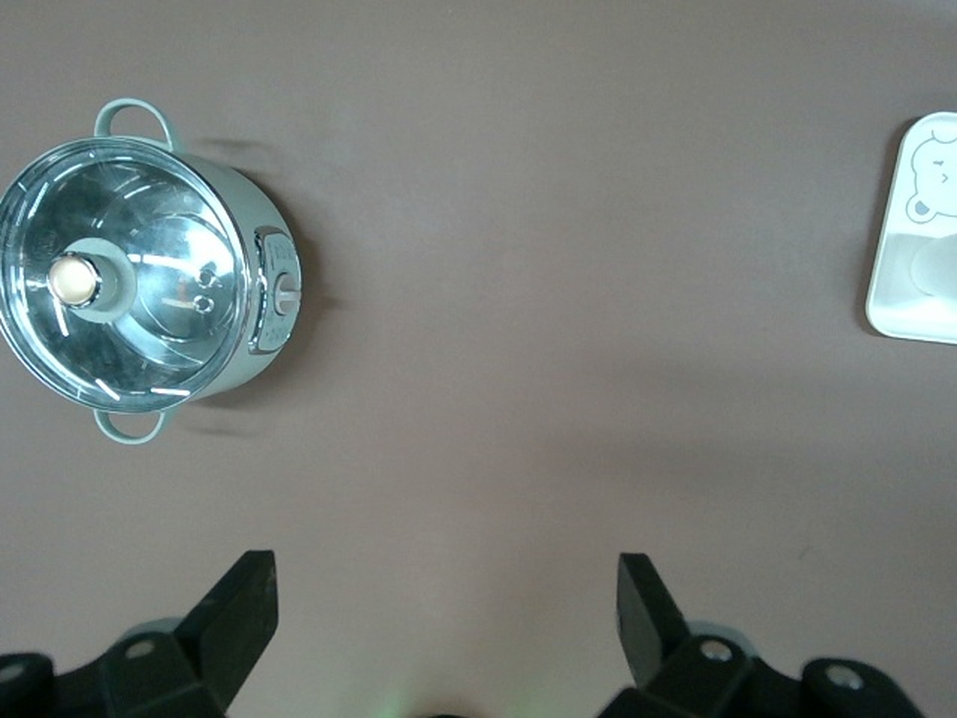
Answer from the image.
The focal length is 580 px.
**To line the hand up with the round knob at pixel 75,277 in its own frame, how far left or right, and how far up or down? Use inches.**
Left 12.3 inches, up 4.2 inches.

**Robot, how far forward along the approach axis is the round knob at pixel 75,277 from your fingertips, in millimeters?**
299 millimeters.

